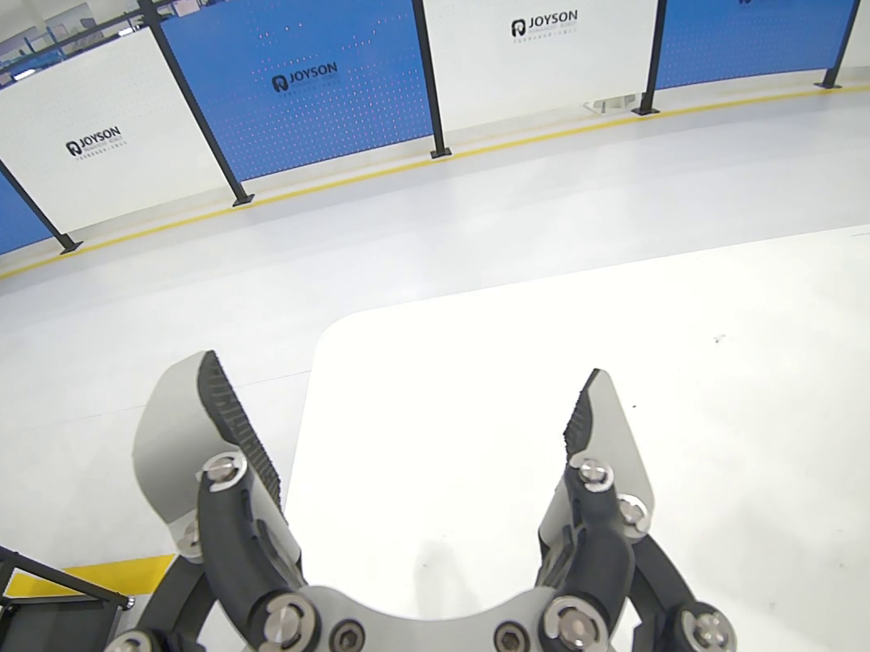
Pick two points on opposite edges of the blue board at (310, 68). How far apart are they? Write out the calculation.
Actual span ≈ 127.9 cm
Opposite edges: (196, 97), (417, 42)
Span in pixels = √((417 − 196)² + (97 − 42)²) = 228 px
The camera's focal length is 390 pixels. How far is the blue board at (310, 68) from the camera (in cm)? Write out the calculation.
Depth = focal length × actual span ÷ span in pixels = 390 × 127.9 ÷ 228 = 218.8 cm
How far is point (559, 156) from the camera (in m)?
2.245
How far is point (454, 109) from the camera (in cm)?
231.5
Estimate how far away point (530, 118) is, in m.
2.454
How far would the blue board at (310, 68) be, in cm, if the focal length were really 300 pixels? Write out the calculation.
Depth = focal length × actual span ÷ span in pixels = 300 × 127.9 ÷ 228 = 168.3 cm
